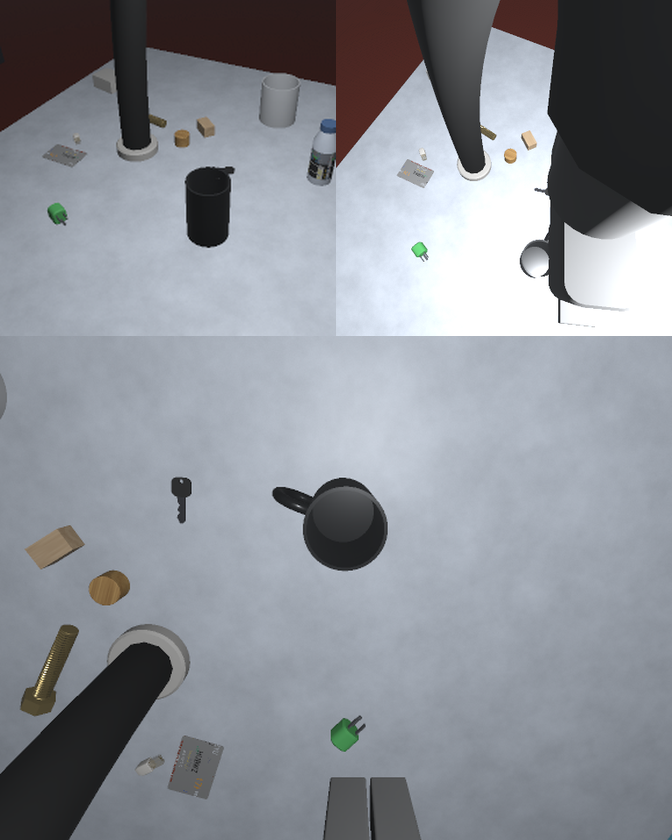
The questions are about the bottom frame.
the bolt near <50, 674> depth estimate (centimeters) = 51.9
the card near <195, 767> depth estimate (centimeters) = 58.5
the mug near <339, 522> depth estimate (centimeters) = 48.7
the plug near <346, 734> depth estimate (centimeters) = 53.6
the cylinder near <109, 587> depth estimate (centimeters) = 48.6
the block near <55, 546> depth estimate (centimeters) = 47.4
